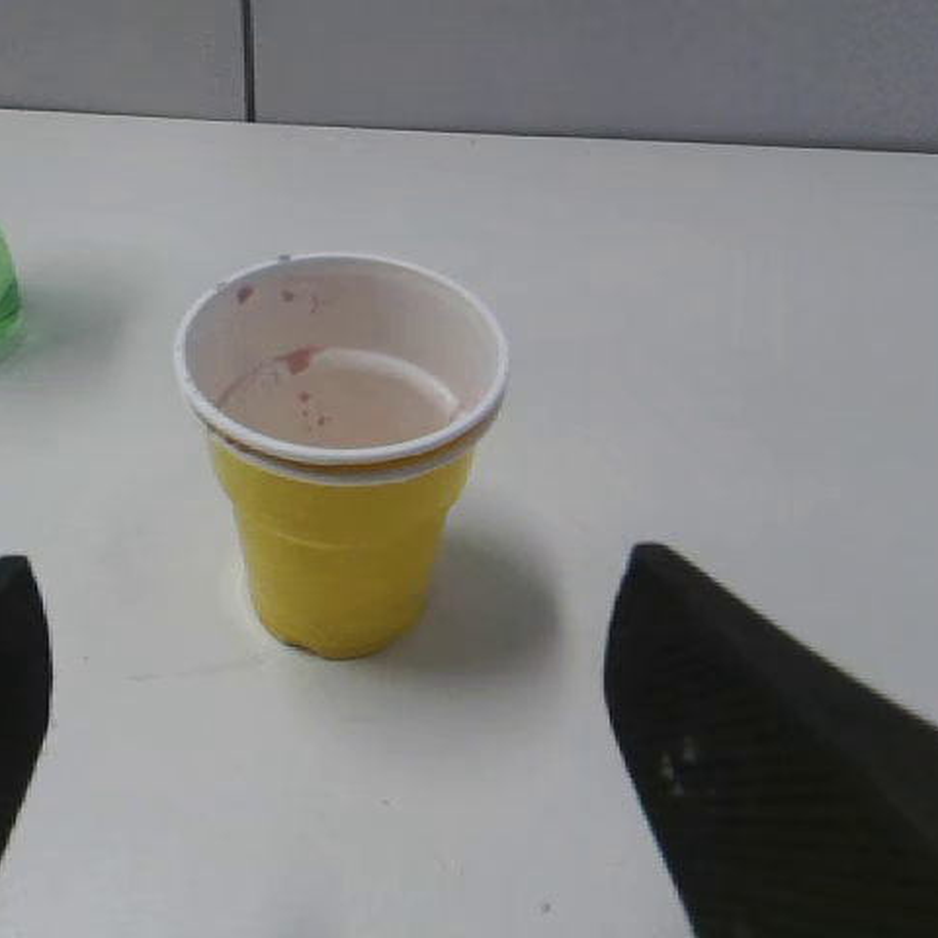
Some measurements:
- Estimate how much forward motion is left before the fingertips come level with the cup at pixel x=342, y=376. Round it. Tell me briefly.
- Around 13 cm to go.
